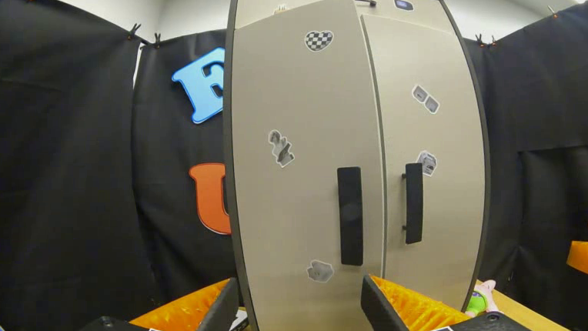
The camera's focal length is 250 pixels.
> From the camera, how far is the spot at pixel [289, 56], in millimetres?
Roughly 377 millimetres.
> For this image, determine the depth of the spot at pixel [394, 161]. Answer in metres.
The spot at pixel [394, 161] sits about 0.310 metres away.
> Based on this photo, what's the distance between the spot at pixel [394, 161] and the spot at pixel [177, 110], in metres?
Approximately 1.047 metres.
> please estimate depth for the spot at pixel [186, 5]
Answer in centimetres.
Its depth is about 157.0 centimetres.
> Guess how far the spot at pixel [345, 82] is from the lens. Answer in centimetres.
I'd estimate 32.6 centimetres.
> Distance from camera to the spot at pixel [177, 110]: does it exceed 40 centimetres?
Yep.
